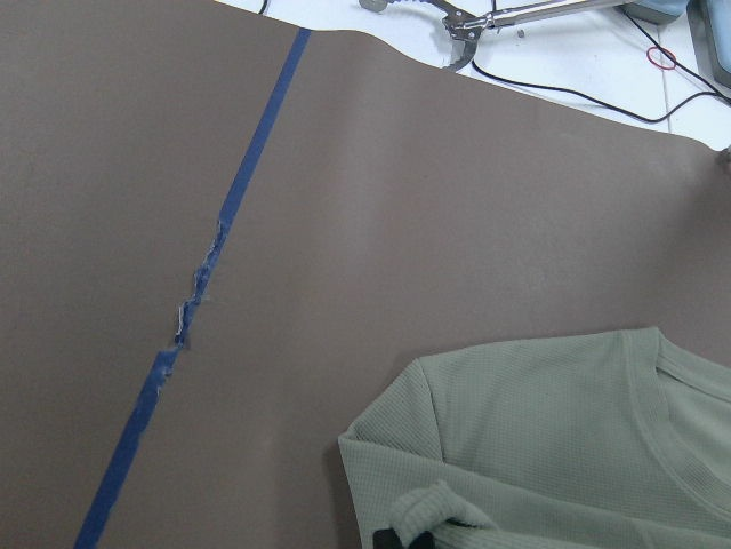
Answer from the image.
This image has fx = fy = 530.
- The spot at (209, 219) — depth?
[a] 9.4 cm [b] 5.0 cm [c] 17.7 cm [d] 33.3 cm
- [d] 33.3 cm
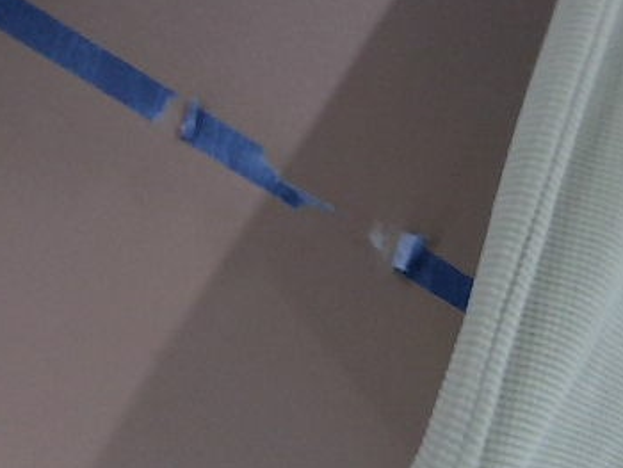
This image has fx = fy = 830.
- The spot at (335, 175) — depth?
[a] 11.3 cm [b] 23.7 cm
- [b] 23.7 cm
